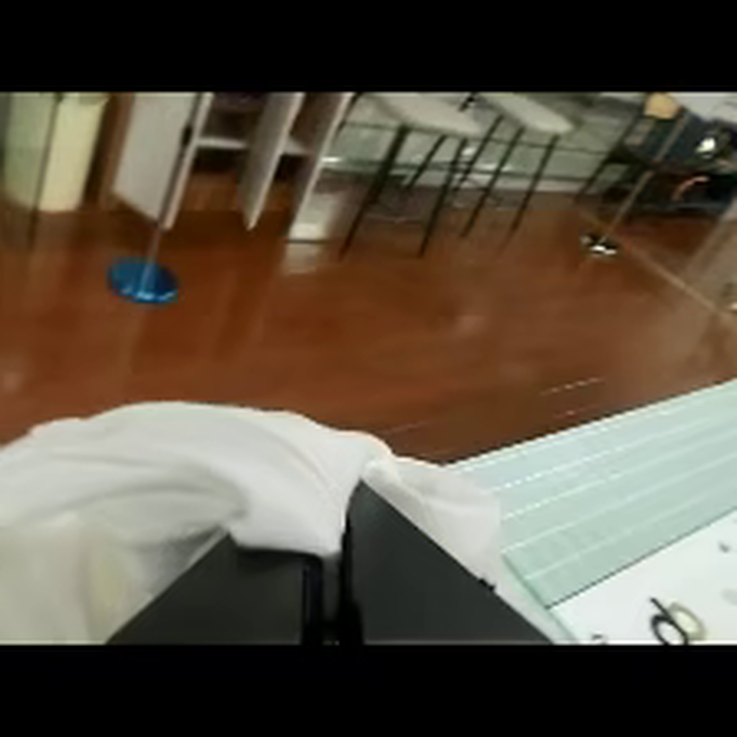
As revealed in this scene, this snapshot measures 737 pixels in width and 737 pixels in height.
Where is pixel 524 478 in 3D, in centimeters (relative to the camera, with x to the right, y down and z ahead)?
(27.8, 15.0, 121.4)

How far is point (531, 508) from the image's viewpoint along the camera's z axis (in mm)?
1163

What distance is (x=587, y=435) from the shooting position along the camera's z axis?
138.2 cm

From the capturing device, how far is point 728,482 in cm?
143.5

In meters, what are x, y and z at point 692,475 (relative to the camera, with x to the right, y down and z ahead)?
(0.622, 0.168, 1.407)

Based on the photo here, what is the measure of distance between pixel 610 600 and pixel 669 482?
0.380 metres

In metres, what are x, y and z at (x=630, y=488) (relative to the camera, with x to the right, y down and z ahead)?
(0.471, 0.177, 1.300)

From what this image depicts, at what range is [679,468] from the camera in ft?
4.628

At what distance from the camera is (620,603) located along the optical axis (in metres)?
1.062

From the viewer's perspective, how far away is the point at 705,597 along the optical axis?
1138mm

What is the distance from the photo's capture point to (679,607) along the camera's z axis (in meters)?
1.101

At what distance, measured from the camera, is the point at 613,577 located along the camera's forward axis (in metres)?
1.100

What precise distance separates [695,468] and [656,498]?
0.177m

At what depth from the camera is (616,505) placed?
1249mm
